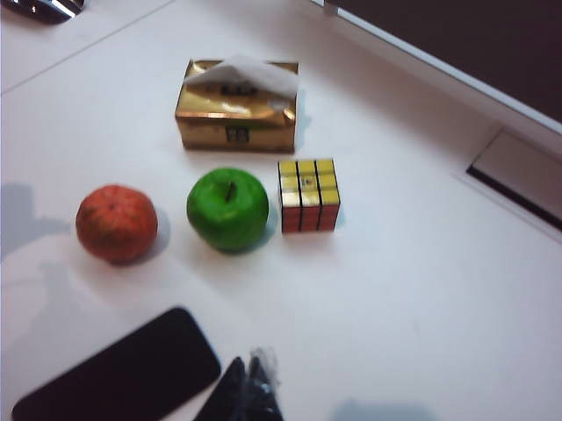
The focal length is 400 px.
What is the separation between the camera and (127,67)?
56.1cm

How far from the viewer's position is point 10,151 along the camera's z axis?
482mm

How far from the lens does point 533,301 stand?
396 millimetres

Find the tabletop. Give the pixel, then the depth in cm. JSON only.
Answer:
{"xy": [421, 290], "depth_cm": 39.9}

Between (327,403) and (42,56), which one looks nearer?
(327,403)

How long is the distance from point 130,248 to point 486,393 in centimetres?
34.6

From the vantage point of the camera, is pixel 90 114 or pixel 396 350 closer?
pixel 396 350

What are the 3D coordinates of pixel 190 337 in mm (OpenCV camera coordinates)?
(-87, 117, 365)

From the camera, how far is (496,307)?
0.392 m

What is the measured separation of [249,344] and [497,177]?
0.341 metres

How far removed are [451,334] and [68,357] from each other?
35.3 centimetres

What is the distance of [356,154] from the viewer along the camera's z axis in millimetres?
487

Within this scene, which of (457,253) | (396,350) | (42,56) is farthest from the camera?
(42,56)

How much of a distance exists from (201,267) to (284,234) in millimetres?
93

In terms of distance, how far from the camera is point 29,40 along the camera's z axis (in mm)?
587

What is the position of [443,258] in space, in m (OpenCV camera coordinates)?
(0.164, 0.051, 0.418)

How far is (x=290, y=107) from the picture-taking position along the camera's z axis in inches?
17.53

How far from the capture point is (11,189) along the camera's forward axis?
0.454 meters
